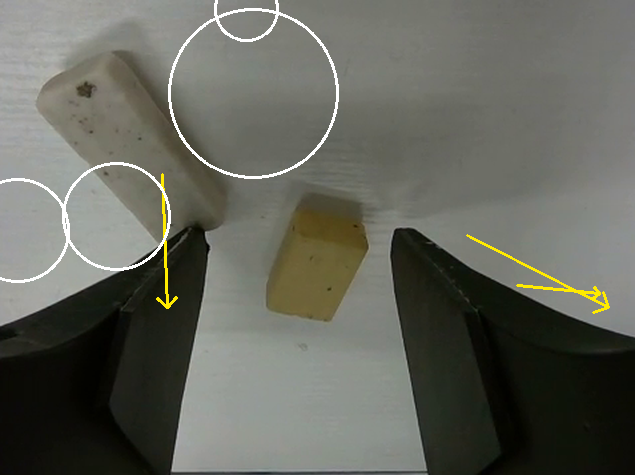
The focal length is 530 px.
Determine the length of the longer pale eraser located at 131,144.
51 mm
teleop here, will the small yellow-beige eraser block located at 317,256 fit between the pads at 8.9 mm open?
no
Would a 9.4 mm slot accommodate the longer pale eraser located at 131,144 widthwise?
no
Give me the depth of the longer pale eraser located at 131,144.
130 mm
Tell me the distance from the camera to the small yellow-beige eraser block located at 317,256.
148 mm
